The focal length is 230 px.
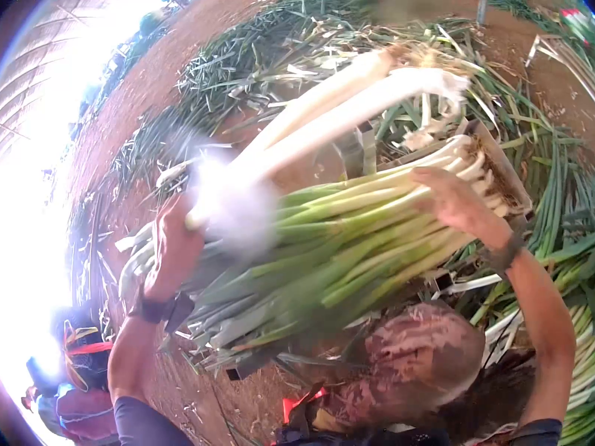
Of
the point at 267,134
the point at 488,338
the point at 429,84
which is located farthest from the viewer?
the point at 488,338

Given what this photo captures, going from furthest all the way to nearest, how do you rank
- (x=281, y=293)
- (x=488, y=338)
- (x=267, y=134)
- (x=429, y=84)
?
(x=488, y=338) > (x=281, y=293) > (x=267, y=134) > (x=429, y=84)

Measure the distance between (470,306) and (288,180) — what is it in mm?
820

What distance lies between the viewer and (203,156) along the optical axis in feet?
3.67

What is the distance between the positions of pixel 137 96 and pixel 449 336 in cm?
349.3

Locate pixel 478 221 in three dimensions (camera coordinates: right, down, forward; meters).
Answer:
(0.255, -0.003, 0.249)

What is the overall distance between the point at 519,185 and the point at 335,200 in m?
0.46

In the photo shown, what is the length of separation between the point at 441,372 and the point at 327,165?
78.9 centimetres

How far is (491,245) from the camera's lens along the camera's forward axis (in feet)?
0.77

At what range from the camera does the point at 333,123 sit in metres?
0.18

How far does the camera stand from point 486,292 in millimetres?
558

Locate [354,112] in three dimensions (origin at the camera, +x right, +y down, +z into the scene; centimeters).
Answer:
(4.6, -9.2, 17.0)

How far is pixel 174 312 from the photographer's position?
0.30 metres

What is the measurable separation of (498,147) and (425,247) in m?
0.31

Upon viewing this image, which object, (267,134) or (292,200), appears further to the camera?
(292,200)

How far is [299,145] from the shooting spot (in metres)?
0.20

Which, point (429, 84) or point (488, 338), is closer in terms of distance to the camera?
point (429, 84)

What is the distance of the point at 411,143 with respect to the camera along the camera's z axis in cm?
24.0

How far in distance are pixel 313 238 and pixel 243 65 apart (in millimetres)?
1332

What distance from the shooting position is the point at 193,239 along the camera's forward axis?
0.982 feet

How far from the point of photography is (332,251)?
41.5cm

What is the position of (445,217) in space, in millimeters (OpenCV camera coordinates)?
(223, -9, 296)
